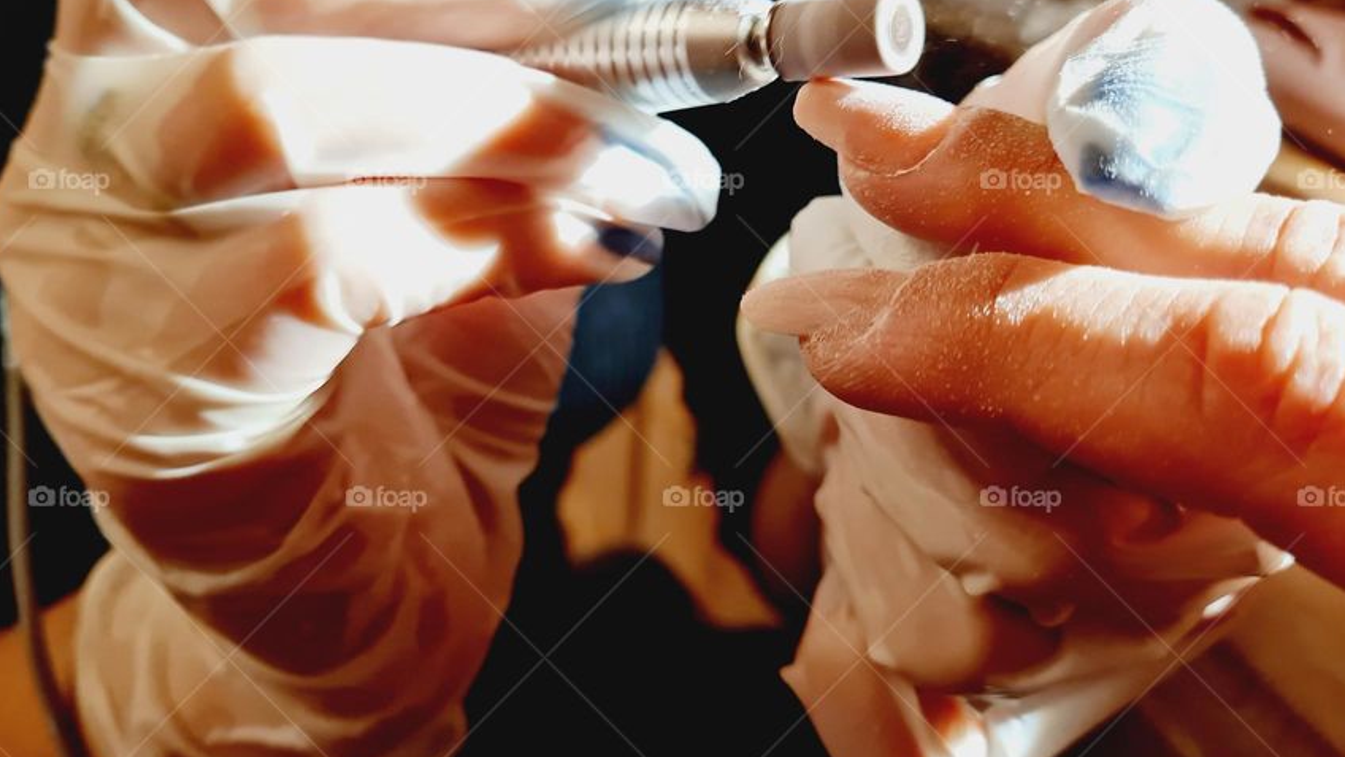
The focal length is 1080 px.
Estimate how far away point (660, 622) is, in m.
0.157
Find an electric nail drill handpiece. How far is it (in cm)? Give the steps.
Location: (736, 45)
Opposite edges: (514, 57), (923, 26)
Apparent span = √((923 − 514)² + (57 − 26)²) = 410 px
True span ≈ 4.4 cm
Distance from the camera = focal length × true span / apparent span = 1080 × 4.4 / 410 = 11.6 cm
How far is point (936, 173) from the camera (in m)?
0.125
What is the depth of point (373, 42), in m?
0.129
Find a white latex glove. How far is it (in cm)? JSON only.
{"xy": [969, 495], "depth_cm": 13.3}
